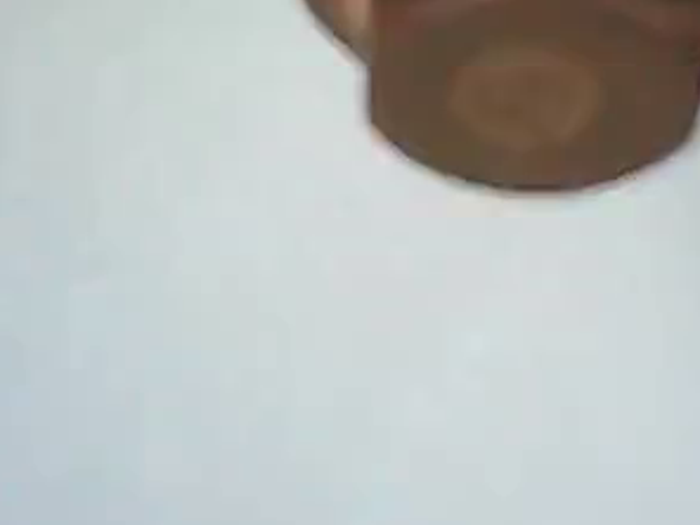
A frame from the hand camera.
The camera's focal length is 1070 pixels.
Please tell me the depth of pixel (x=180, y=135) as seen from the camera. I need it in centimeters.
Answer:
It's 18.7 cm away.
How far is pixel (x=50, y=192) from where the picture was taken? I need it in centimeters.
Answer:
The camera is 19.4 cm from pixel (x=50, y=192).
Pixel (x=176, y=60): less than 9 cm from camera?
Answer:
No
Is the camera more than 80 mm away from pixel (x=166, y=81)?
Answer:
Yes
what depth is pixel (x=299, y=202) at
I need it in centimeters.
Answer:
Looks like 19.3 cm.
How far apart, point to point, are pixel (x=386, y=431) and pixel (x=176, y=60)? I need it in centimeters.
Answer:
About 8.6 cm.
